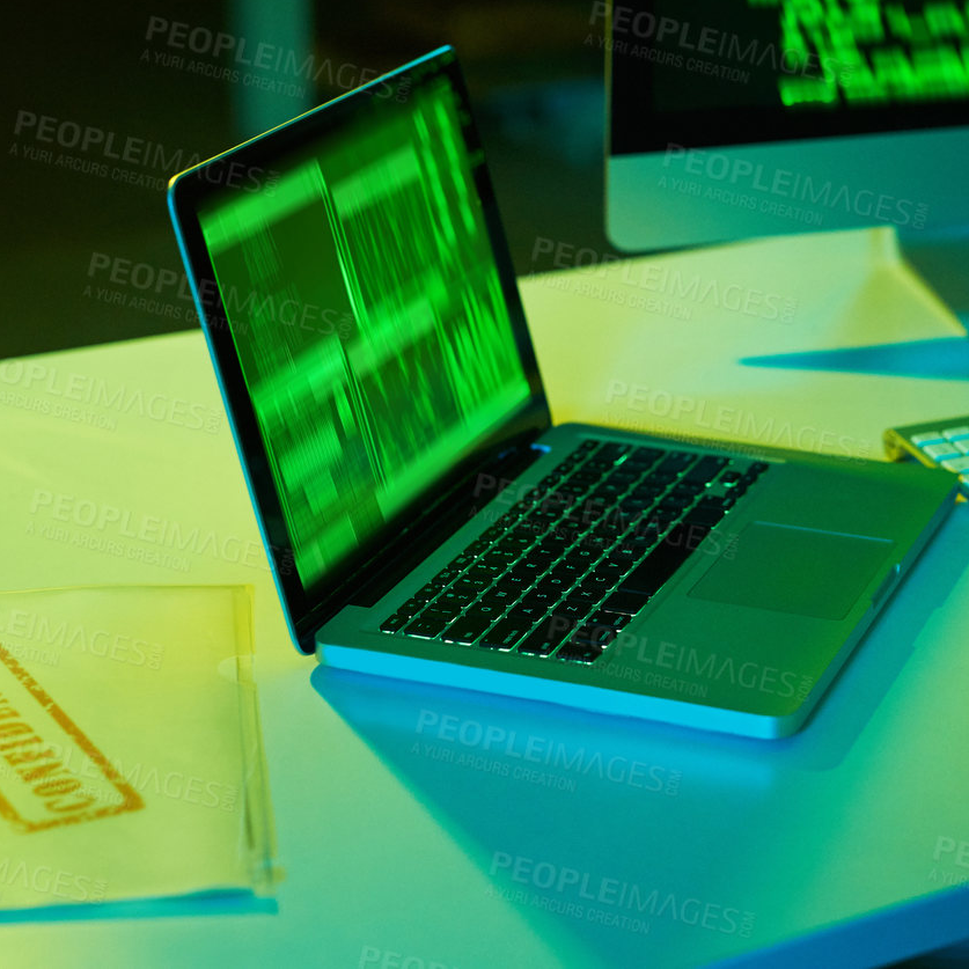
Tell me the distance from the viewpoint to the laptop @ (x=486, y=462).
A) 0.81 metres
B) 1.88 metres
C) 2.86 metres
D) 1.24 metres
D
Looking at this photo, what's the depth of the spot at pixel (x=435, y=139)?
A) 0.19 metres
B) 1.25 metres
C) 0.36 metres
D) 0.67 metres
B
camera to the spot at pixel (x=343, y=692) distance pls
A) 2.16 metres
B) 1.08 metres
B
Measure how far the spot at pixel (x=435, y=139) and the laptop @ (x=486, y=462) are from each other.
A) 0.15 metres
B) 0.09 metres
A
Tell me how far into the scene the spot at pixel (x=44, y=521) sits, measured from the camera.
A) 2.53 metres
B) 0.85 metres
C) 1.76 metres
D) 1.22 metres
D
Work out how far the spot at pixel (x=747, y=42) is from the camera's viewpoint.
A) 0.64 metres
B) 1.36 metres
B
